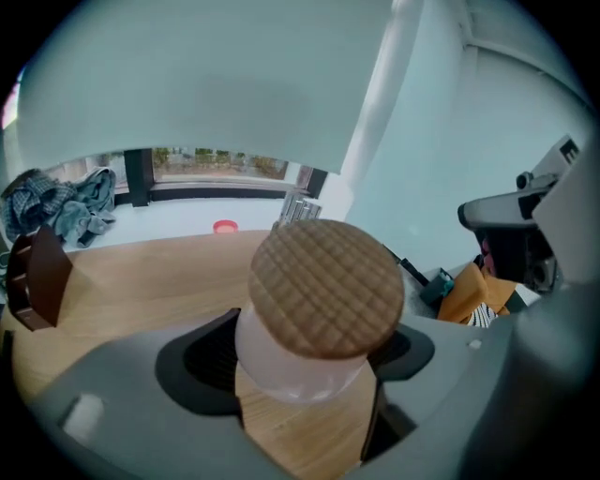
Measured in 3D, the distance from point x=268, y=130 to point x=317, y=139 is 0.21 m.
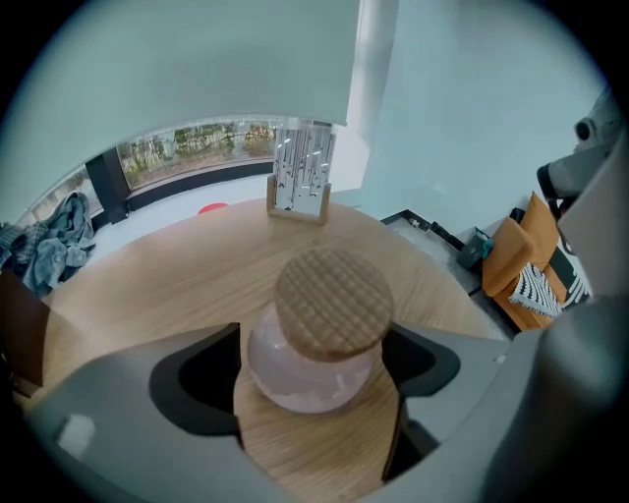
Measured in 3D, the distance from the card stand near x=300, y=182 to point x=201, y=290 is 0.20 m.
